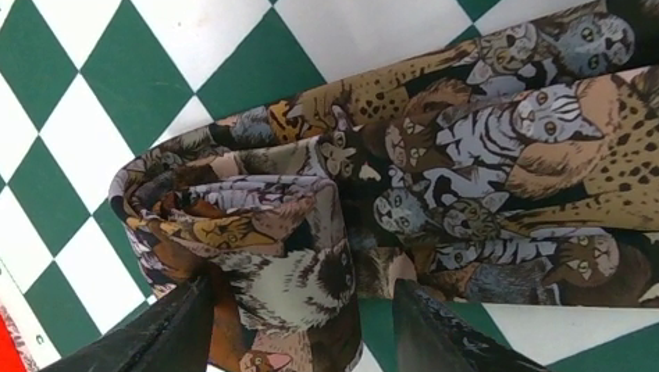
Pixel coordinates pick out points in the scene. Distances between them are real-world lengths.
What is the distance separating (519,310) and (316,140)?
2.49 inches

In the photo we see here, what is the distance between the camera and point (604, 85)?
108mm

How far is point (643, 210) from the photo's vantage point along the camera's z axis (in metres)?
0.110

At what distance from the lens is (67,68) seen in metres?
0.201

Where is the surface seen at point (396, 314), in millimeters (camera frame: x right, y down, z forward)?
(16, 30, 138)

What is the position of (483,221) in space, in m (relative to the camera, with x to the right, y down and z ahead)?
(0.032, 0.008, 0.126)

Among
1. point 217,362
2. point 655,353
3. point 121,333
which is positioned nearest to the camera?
point 121,333

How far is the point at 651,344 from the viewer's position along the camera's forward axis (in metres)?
0.127

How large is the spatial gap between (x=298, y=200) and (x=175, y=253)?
0.106 feet

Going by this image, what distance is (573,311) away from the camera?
0.440ft

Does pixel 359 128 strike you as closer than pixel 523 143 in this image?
No

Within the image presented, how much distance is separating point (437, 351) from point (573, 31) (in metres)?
0.064

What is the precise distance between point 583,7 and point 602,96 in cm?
1.7

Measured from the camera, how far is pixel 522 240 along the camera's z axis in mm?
128

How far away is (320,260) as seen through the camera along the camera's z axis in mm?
130

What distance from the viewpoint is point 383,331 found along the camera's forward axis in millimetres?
162

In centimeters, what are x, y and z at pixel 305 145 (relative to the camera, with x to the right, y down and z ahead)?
(-0.6, -1.0, 15.0)

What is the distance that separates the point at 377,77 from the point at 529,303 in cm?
6.1

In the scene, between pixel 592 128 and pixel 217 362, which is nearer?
pixel 592 128

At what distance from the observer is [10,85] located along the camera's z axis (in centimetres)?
22.1

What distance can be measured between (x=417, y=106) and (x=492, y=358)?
0.063m

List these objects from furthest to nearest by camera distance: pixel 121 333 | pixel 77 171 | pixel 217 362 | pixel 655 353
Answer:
pixel 77 171, pixel 217 362, pixel 655 353, pixel 121 333
